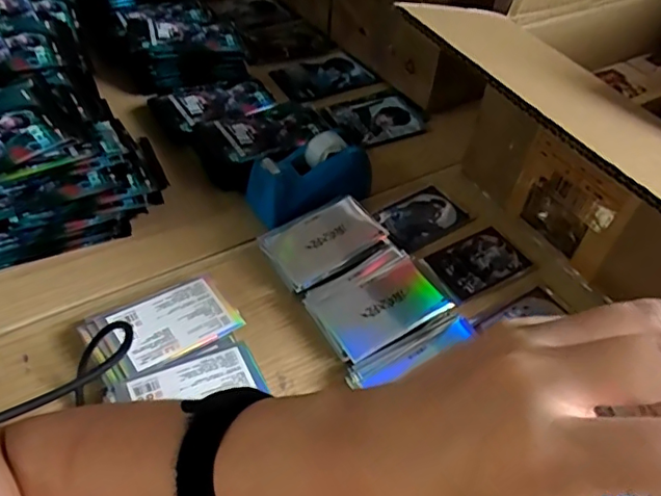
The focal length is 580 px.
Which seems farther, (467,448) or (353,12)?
(353,12)

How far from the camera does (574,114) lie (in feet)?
1.123

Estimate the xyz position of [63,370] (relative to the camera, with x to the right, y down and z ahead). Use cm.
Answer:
(-19.7, 9.1, 42.9)

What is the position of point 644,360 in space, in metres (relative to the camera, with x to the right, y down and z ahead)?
(0.088, 0.031, 0.163)

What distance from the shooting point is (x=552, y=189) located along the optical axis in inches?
20.22

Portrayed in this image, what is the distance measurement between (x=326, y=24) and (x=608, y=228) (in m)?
0.485

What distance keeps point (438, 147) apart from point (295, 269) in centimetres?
24.5

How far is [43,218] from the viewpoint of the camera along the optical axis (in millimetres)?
477

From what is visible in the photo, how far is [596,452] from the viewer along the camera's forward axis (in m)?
0.150

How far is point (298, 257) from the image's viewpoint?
0.488 meters

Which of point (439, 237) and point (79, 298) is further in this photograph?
point (439, 237)

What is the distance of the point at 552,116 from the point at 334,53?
1.607 feet

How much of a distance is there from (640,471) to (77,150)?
19.55 inches

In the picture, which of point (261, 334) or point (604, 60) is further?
point (604, 60)

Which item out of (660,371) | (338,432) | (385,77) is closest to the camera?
(660,371)

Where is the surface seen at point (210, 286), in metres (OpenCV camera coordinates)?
(-0.098, 0.032, 0.475)

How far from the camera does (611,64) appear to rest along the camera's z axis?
0.639 m

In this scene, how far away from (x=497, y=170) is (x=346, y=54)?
29.5cm

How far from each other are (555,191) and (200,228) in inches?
12.50

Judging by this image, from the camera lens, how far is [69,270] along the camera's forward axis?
0.489m

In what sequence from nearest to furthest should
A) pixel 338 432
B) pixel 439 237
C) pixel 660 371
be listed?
pixel 660 371 → pixel 338 432 → pixel 439 237

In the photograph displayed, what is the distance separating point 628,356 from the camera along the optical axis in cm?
16.6

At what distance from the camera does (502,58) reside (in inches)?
15.27
